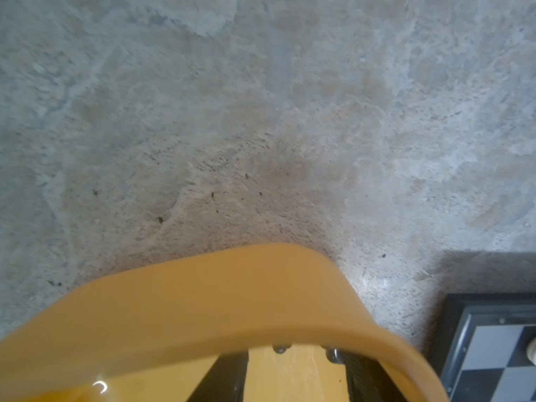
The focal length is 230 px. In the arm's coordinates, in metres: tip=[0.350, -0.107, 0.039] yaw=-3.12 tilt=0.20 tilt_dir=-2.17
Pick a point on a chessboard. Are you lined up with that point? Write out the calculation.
Chessboard: pixel (488, 325)
Where the gripper would land: (287, 294)
Error right in the image ≈ 0.101 m
Error up in the image ≈ -0.011 m
Image right, in the arm's axes = (cos(yaw), sin(yaw)) = (cos(-3.12), sin(-3.12)) = (-1.000, -0.022)
Image up, in the arm's axes = (-sin(yaw), cos(yaw)) = (0.022, -1.000)
Move = error right × image right + error up × image up = 0.101 × (-1.000, -0.022) + (-0.011) × (0.022, -1.000) = (-0.101, 0.009) m
New position = tip + move = (0.350, -0.107) + (-0.101, 0.009) = (0.249, -0.098) m
Length of the move = √((-0.101)² + 0.009²) = 0.101 m
Lined up (within 0.02 m)? 0.101 ≥ 0.02, so no
